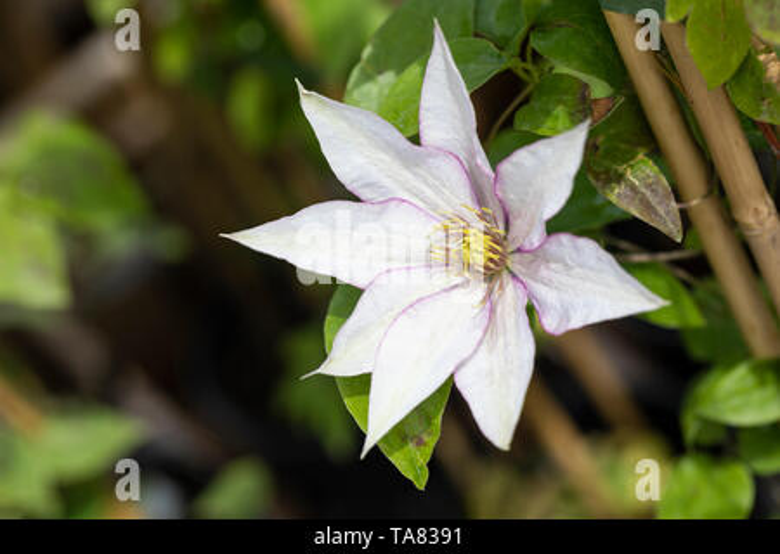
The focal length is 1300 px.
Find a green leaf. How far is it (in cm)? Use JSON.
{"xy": [411, 428], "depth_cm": 42.4}
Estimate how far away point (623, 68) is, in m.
0.431
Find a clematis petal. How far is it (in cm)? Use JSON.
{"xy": [347, 239], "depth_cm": 42.5}
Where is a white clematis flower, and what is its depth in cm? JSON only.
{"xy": [448, 253], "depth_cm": 43.9}
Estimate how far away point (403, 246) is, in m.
0.434
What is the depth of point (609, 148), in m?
0.433
